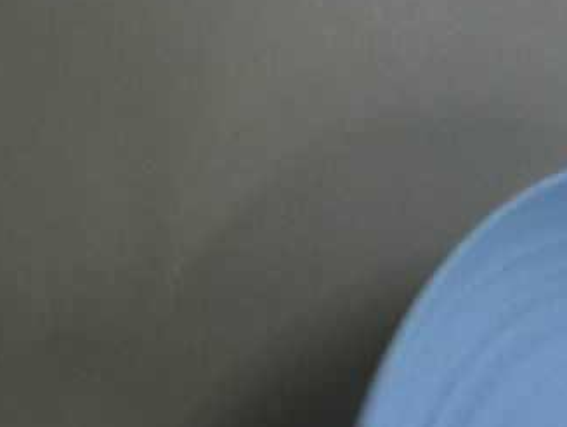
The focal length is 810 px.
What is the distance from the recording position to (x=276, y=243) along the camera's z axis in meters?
0.218

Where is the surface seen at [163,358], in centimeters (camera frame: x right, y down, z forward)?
(-3.0, 3.6, 20.0)

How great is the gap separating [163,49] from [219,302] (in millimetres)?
69

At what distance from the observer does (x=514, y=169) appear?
251 millimetres

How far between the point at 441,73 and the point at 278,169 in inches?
2.53

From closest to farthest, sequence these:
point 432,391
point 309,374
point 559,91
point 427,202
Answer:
point 432,391 → point 309,374 → point 427,202 → point 559,91

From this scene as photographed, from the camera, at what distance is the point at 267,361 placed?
0.210m

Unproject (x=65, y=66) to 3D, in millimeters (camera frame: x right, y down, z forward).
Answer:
(-56, -38, 206)

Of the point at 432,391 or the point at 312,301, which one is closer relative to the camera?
the point at 432,391

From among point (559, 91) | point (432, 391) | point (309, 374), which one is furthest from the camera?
point (559, 91)

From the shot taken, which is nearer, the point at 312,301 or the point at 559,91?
the point at 312,301

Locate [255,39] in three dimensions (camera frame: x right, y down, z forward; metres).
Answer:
(-0.008, -0.049, 0.227)

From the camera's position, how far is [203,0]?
223 millimetres

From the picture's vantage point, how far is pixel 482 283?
0.201 meters

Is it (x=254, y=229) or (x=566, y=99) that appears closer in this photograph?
(x=254, y=229)

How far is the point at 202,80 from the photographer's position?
0.219 metres

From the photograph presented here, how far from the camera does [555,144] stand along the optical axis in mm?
259

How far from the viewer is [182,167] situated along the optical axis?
0.212 metres

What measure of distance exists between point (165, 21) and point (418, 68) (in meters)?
0.078

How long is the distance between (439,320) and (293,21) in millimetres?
96

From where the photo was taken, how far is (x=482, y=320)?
0.202m

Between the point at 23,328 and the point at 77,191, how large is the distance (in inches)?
1.41

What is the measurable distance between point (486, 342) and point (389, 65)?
88 millimetres
